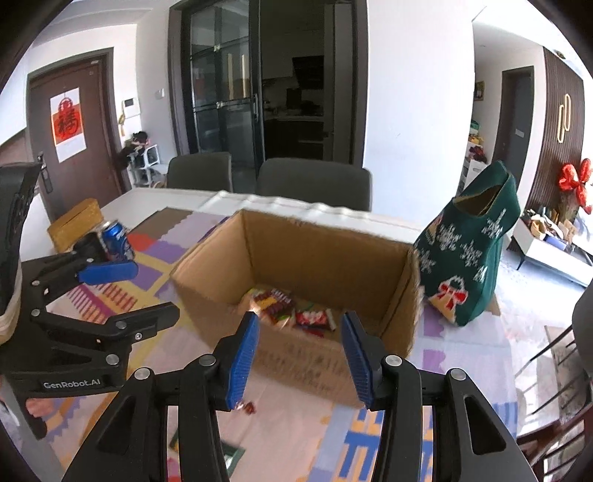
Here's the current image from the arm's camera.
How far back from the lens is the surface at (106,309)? ~335 millimetres.
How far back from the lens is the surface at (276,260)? ~336 millimetres.
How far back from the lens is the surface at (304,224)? ~278 millimetres.
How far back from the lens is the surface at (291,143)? ~3193 millimetres.
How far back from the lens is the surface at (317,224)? ~272 millimetres.
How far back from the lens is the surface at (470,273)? ~262 millimetres.
